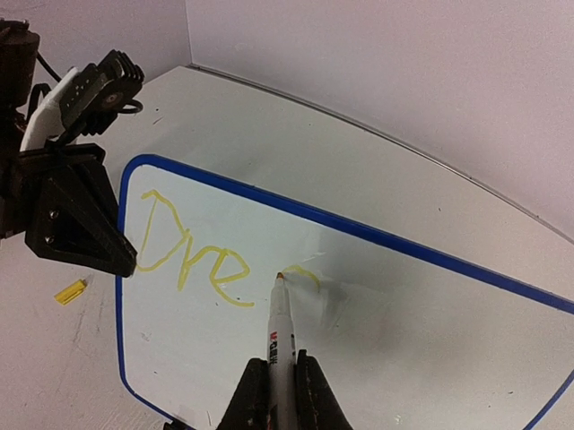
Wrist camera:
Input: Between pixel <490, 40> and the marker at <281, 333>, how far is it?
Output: roughly 0.465 metres
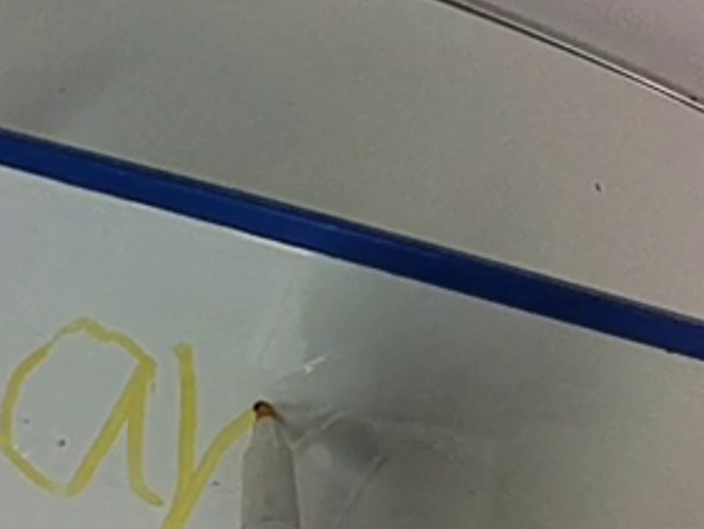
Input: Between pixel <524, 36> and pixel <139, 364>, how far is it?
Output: roughly 0.424 metres
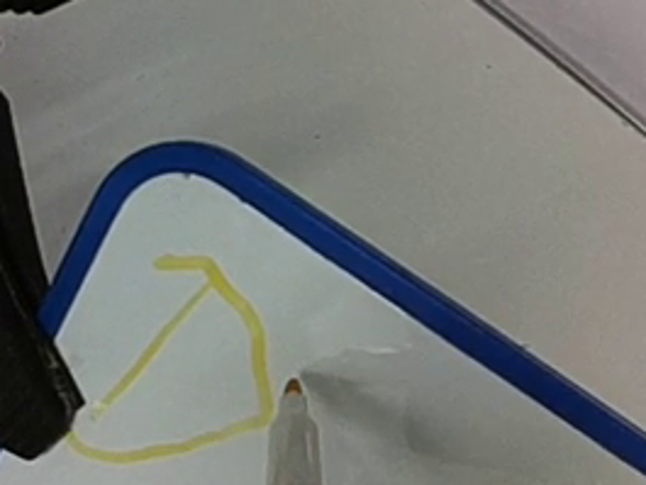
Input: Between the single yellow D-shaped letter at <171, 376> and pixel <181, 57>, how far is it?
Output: roughly 0.325 metres
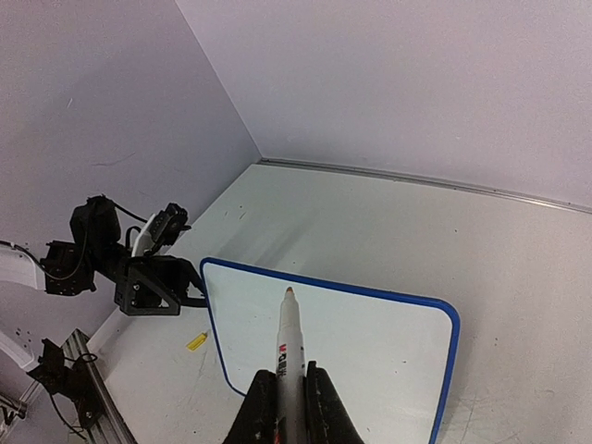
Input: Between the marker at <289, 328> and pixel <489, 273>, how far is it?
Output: roughly 0.415 metres
